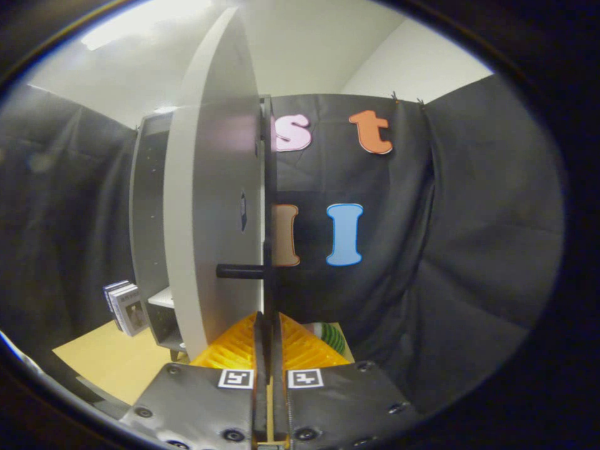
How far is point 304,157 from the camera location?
34.35 inches

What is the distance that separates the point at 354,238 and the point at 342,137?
528mm

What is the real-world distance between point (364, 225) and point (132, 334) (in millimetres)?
1171

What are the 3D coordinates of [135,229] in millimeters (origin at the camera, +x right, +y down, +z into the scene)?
(-432, 9, 415)

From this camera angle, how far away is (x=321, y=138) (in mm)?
863

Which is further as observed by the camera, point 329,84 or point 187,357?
point 329,84

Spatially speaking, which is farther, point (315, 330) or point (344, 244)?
point (344, 244)

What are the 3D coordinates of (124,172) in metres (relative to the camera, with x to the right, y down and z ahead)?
(-0.983, -0.366, 0.812)

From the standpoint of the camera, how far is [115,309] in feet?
1.650

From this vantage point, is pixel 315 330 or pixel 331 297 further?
pixel 331 297

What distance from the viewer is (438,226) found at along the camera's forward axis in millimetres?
796

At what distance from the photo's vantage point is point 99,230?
2.188 feet

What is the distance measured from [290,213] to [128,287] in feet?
2.650

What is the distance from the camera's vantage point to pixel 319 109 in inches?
33.74

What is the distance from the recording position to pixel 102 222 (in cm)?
69.2

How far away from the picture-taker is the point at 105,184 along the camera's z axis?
702 mm

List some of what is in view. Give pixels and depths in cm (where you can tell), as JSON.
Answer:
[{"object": "short dark bar handle", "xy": [239, 270]}, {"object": "white shelf", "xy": [160, 298], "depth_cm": 45.9}, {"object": "open shoe cabinet door", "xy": [216, 219]}, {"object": "tan wooden desk", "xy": [115, 362]}]

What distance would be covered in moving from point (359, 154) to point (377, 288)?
716 mm
